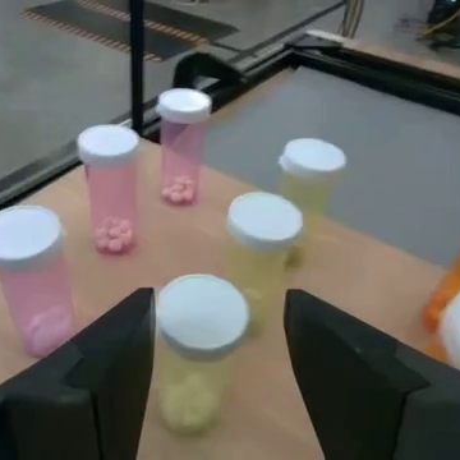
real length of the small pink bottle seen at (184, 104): 5.6 cm
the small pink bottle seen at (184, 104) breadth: 2.2 cm
